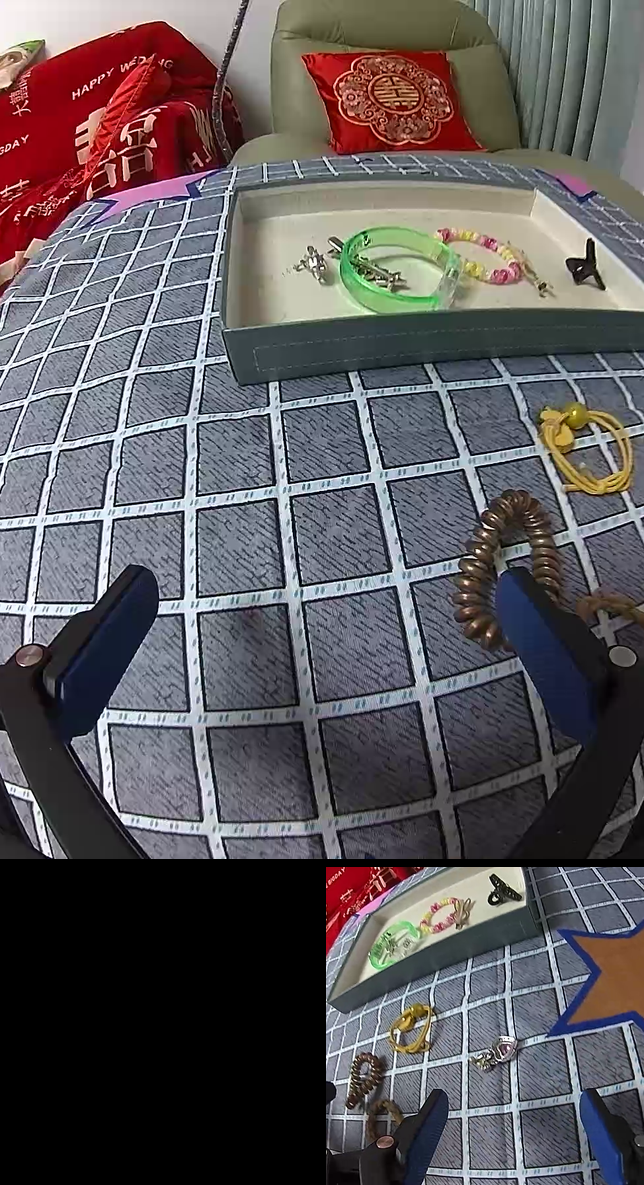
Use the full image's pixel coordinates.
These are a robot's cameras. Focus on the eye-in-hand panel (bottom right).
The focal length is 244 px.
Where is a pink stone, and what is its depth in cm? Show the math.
Pixel: (498, 1055)
Endpoints: (478, 1067), (516, 1040)
Size in the image = √((516 − 478)² + (1067 − 1040)²) = 47 px
True size ≈ 3.3 cm
Distance = focal length × true size ÷ size in the image = 244 × 3.3 ÷ 47 = 17.1 cm
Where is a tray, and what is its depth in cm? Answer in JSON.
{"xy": [440, 960], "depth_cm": 22.8}
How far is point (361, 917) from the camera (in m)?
0.495
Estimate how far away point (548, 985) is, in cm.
18.3
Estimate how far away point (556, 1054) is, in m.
0.157
